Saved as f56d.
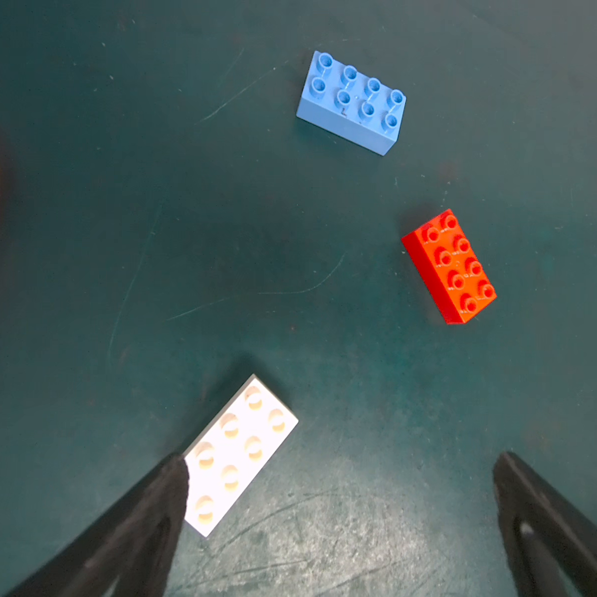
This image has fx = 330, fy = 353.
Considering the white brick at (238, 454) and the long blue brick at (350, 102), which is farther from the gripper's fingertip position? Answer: the long blue brick
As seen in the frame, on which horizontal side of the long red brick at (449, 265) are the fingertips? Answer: left
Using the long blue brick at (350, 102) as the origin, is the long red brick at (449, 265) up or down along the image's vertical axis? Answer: down
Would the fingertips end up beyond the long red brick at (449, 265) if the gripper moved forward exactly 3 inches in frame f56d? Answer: nope
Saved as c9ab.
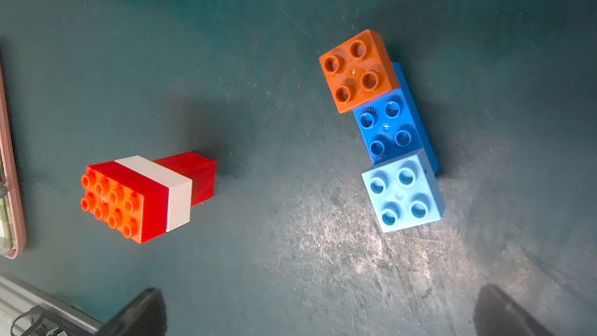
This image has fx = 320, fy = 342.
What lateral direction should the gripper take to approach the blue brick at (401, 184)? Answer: right
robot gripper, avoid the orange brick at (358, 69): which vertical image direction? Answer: down
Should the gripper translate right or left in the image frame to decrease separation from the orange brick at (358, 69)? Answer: right
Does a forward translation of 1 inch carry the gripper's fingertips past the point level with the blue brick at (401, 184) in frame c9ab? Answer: nope
